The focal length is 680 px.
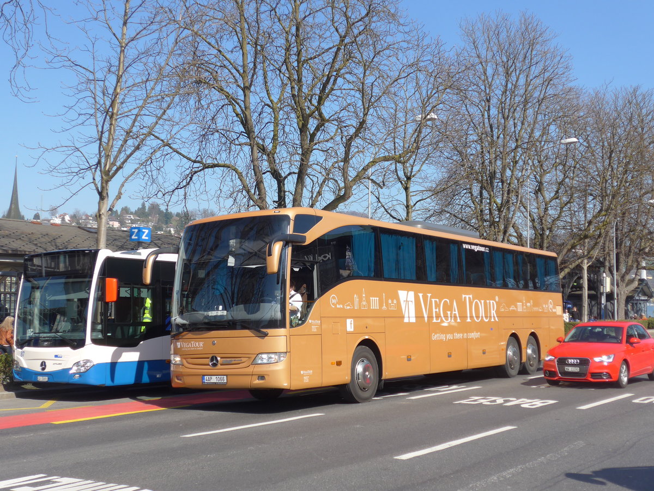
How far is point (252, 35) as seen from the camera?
66.2ft

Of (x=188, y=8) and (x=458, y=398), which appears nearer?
(x=458, y=398)

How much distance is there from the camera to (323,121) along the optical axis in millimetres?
20172

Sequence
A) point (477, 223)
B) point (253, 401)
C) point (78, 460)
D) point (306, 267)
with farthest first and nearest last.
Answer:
point (477, 223) → point (253, 401) → point (306, 267) → point (78, 460)

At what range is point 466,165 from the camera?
27.0 meters

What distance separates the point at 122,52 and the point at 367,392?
10.6 m

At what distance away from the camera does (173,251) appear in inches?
517

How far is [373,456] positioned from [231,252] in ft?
17.2

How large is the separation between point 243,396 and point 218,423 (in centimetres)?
470

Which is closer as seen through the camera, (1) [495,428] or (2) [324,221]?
(1) [495,428]

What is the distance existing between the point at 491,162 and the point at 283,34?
14650 mm

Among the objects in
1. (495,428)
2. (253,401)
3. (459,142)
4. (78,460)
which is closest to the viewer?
(78,460)

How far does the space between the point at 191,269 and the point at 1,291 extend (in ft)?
33.9

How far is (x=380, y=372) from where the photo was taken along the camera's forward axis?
1374 cm

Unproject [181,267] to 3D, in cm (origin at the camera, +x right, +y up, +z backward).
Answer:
(-267, -41, -1249)

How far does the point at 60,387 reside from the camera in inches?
630

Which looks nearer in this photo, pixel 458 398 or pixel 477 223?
pixel 458 398

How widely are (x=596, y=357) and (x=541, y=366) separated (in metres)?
6.81

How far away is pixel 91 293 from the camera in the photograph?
1390cm

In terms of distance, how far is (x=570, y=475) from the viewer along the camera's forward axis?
6895mm

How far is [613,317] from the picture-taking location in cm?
5491

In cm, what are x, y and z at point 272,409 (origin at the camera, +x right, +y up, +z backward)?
(-100, -302, -1245)

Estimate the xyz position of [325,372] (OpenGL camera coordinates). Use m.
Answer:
(-0.03, -2.26, -12.05)
